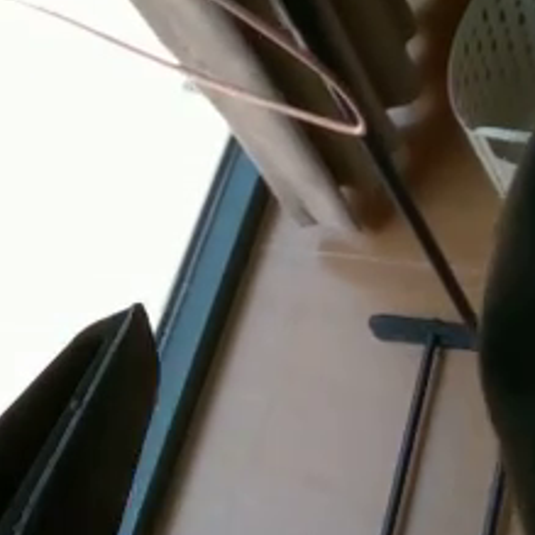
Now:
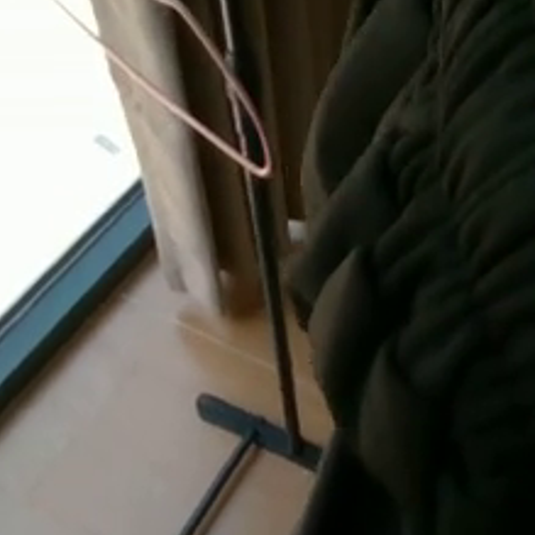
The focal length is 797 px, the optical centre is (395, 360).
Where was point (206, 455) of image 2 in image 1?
[398, 370]
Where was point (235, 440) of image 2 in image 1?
[419, 349]
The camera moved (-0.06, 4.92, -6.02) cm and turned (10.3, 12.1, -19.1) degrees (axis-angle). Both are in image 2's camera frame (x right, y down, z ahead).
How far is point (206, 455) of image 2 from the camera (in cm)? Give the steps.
Match in image 1: (398, 370)
Lens distortion: small
Corrected for the turn = (398, 370) rotated by (-10.3, -12.1, 19.1) degrees = (200, 487)
Disparity in y = 487 - 455 = 32 px
Pixels from centre = 487 - 360 = 127 px
Depth = (focal length · move down - pixels from centre · move ahead) / disparity = (797 · 4.92 - 127 · (-6.02)) / 32 = (3921.24 - (-764.54)) / 32 = 4685.78 / 32 = 146.4 cm
